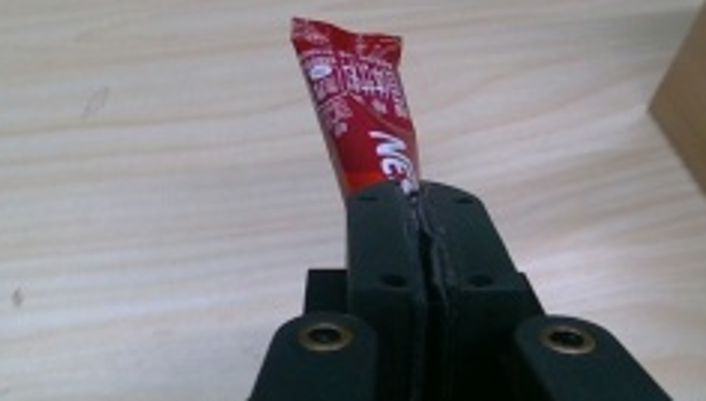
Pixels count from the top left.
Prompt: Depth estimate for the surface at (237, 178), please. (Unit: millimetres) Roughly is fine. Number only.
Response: 216

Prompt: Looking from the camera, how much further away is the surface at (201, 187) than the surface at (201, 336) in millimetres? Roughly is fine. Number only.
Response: 33

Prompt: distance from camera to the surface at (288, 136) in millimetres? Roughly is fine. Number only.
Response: 228

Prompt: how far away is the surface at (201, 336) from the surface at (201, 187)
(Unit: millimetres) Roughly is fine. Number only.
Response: 54

